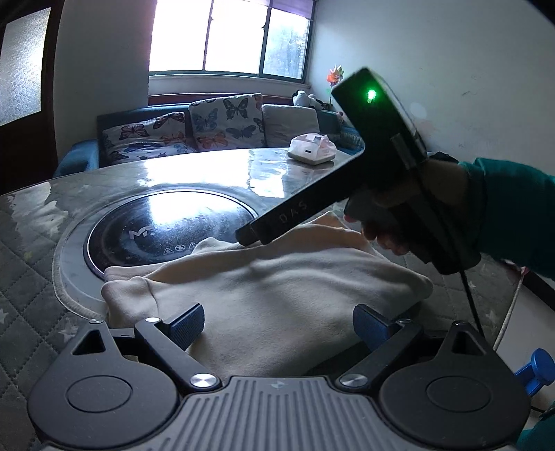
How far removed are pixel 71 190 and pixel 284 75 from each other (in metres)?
3.218

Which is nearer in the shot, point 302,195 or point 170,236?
point 302,195

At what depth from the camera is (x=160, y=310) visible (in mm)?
166

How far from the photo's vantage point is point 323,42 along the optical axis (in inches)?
97.07

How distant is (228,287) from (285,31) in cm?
350.1

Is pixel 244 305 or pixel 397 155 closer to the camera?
pixel 397 155

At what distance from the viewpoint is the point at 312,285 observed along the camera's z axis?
0.707ft

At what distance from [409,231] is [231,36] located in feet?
10.219

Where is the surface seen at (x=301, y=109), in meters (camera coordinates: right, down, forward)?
(0.212, -1.236, 2.136)

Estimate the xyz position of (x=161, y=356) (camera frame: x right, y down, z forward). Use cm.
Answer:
(-3.7, 3.5, 7.0)

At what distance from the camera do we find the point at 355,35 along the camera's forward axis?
2.098 meters

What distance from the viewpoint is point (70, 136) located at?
1.295 metres

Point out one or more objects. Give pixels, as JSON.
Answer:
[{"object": "teal sleeve", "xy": [513, 222]}, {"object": "black cable", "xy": [470, 298]}]

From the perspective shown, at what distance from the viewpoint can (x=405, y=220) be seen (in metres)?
0.193

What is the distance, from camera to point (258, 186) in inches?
17.90

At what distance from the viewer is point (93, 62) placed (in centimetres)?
112.8

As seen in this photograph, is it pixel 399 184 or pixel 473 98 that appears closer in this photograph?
pixel 399 184

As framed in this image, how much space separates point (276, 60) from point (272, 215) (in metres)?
3.334
